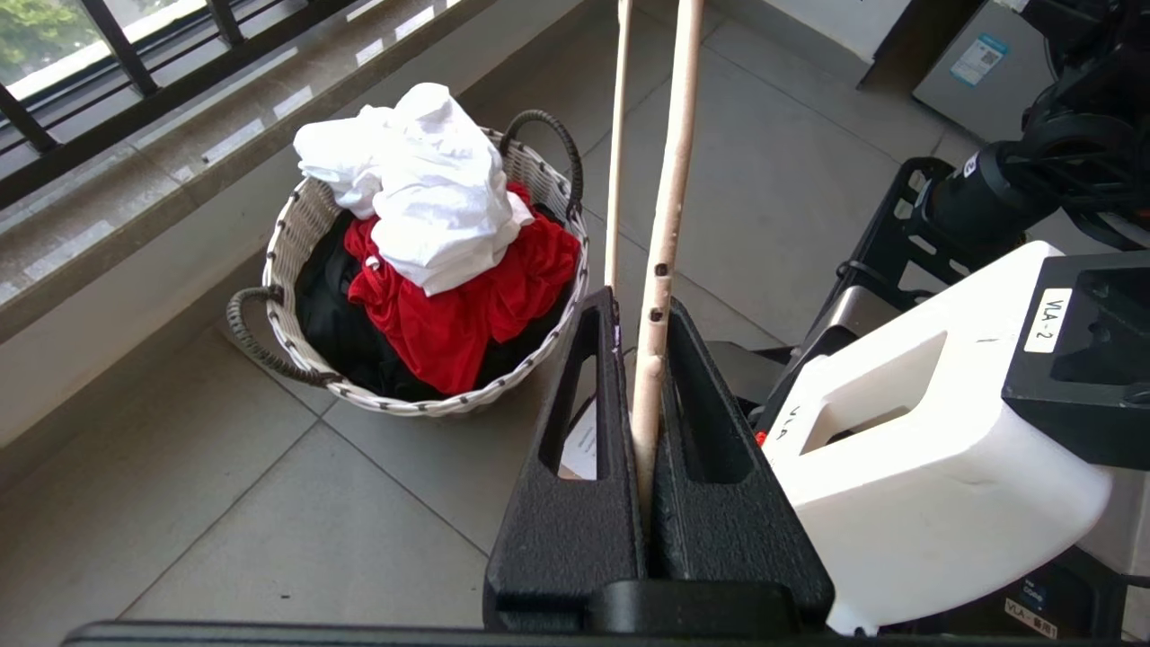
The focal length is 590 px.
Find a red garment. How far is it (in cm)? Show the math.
Position in the image: (441, 326)
Opposite edges: (365, 309), (556, 297)
Size in pixels = √((556 − 365)² + (309 − 297)²) = 191 px
True size ≈ 22.3 cm
Distance from the camera = focal length × true size ÷ size in pixels = 590 × 22.3 ÷ 191 = 68.9 cm
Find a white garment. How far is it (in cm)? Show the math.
Position in the image: (409, 163)
Opposite edges: (377, 214), (480, 129)
Size in pixels = √((480 − 377)² + (214 − 129)²) = 134 px
True size ≈ 15.1 cm
Distance from the camera = focal length × true size ÷ size in pixels = 590 × 15.1 ÷ 134 = 66.5 cm
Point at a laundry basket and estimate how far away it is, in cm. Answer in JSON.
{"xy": [309, 214], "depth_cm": 73.4}
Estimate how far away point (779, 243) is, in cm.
125.0
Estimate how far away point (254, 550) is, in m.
0.852
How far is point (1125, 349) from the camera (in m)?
0.256
